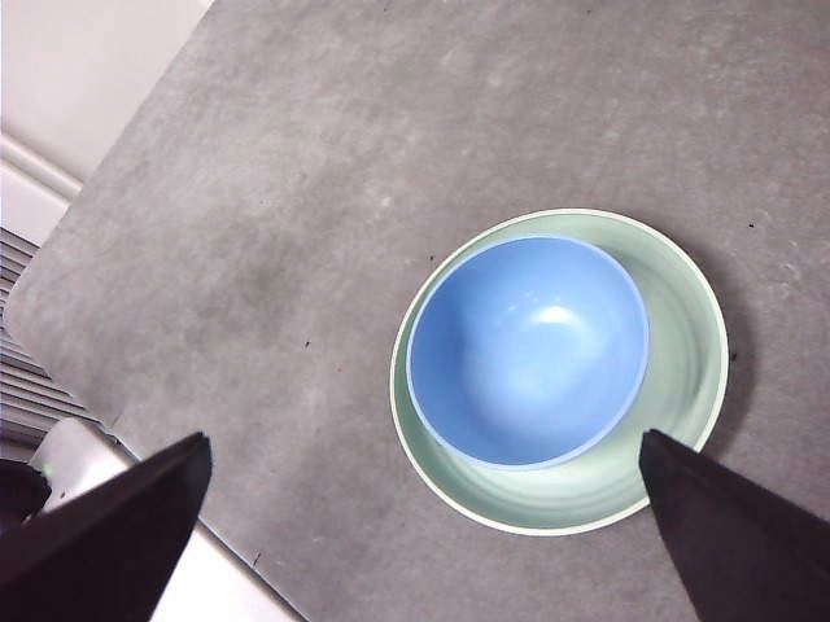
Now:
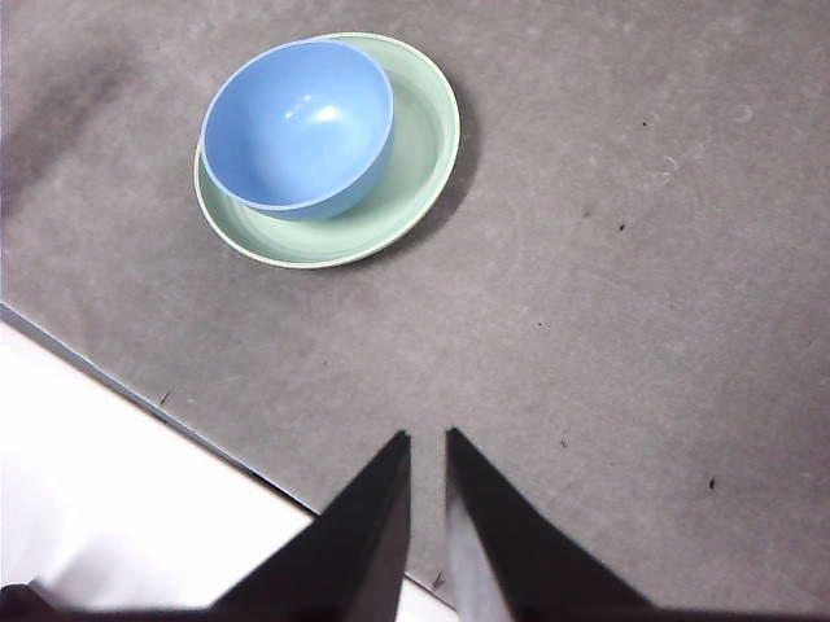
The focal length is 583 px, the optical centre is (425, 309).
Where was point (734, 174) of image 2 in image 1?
out of view
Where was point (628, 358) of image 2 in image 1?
hidden
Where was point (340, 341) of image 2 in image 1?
[418, 501]
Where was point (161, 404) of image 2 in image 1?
[254, 564]
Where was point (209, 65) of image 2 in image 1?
[305, 214]
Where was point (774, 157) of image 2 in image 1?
out of view
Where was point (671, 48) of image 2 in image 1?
[782, 132]
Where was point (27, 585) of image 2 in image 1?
out of view
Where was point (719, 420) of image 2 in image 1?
out of view
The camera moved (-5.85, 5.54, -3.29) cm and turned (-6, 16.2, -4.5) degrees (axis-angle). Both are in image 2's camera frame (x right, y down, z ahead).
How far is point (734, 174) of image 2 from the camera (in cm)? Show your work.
Same point in image 1: out of view, so can't triangulate
Estimated depth ≈ 38.6 cm
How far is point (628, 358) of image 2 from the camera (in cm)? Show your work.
Same point in image 1: hidden, so can't triangulate
Estimated depth ≈ 35.6 cm
